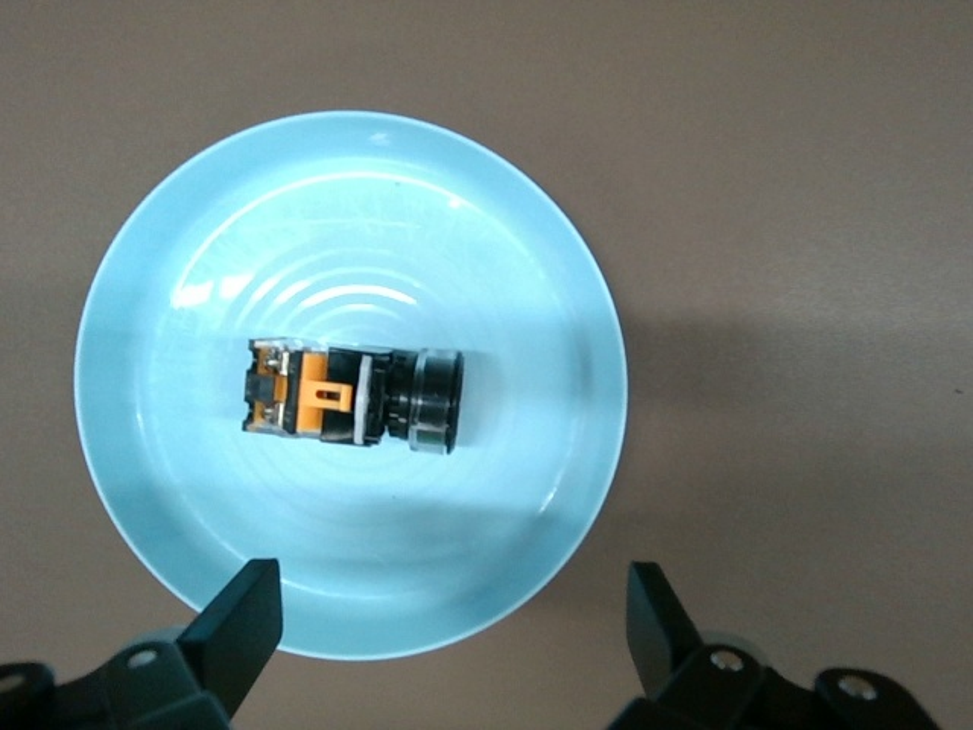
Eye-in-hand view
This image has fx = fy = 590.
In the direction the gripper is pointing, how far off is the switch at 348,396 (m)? ~0.021 m.
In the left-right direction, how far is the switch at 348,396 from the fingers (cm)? 3.3 cm to the left.
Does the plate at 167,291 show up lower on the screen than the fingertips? No.
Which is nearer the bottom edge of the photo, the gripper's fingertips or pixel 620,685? Pixel 620,685.
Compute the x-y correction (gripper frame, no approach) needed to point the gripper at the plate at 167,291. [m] 0.102 m to the left and 0.086 m up.
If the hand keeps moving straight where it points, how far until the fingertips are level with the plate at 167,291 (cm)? ~4.7 cm.
